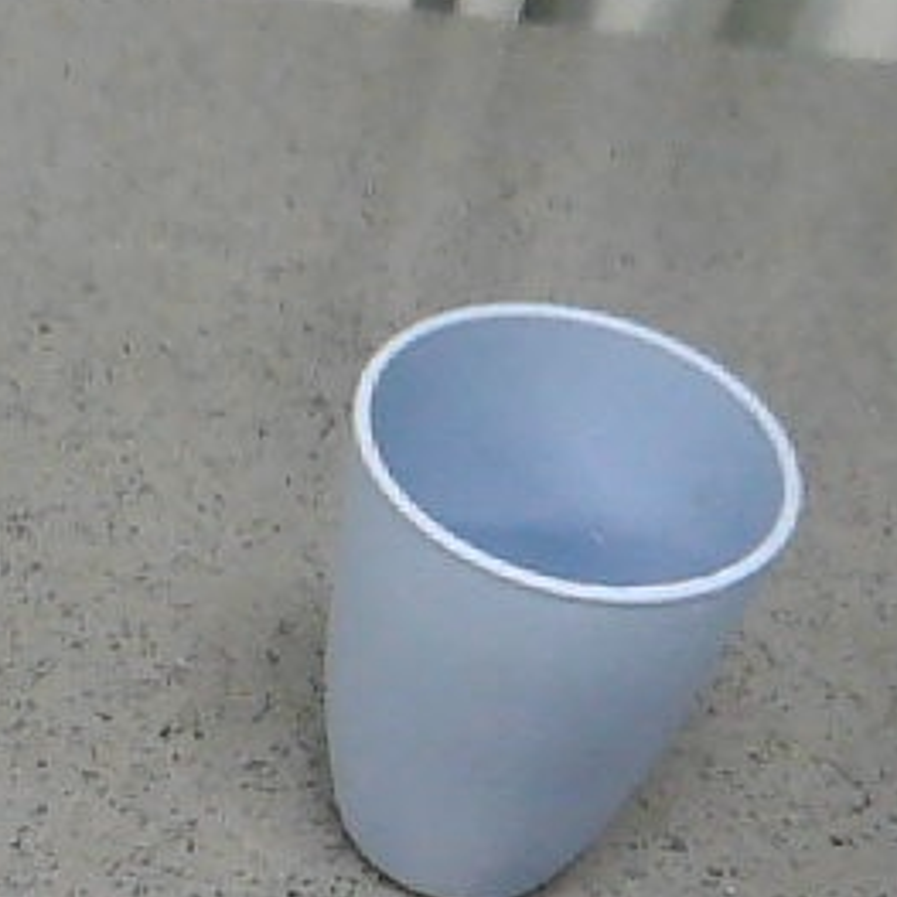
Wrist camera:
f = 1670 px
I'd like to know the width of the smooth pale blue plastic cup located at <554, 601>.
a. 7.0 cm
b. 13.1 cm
a
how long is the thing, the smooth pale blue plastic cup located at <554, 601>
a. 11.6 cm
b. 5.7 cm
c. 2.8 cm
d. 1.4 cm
a
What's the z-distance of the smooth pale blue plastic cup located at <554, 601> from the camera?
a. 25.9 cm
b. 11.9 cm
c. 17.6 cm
a
